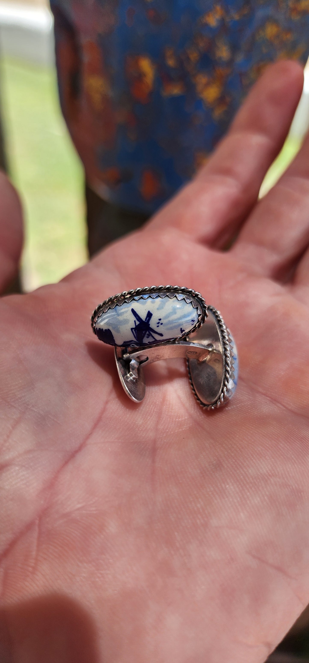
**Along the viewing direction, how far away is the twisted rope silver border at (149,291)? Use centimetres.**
10.5 cm

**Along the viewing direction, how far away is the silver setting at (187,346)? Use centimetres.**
11.2 cm

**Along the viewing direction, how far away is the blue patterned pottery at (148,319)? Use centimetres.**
10.6 cm

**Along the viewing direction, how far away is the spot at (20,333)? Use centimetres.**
10.5 cm

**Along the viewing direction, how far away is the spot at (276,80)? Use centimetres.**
13.2 cm

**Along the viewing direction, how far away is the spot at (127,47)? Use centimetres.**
12.8 cm

